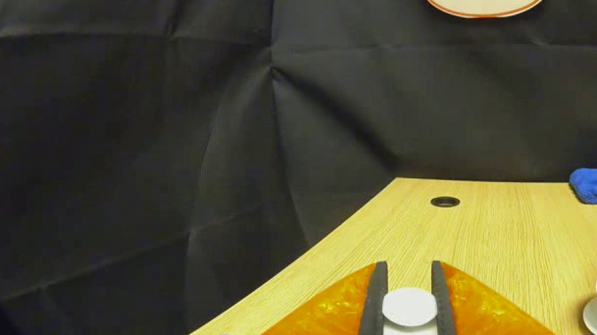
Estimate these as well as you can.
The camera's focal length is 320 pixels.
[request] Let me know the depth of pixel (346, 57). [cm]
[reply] 63.5
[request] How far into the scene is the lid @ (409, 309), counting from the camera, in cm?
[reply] 10.3
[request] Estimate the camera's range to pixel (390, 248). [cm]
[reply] 41.3
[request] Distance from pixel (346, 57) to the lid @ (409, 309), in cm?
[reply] 63.0
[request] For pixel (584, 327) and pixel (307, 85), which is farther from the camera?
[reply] pixel (307, 85)
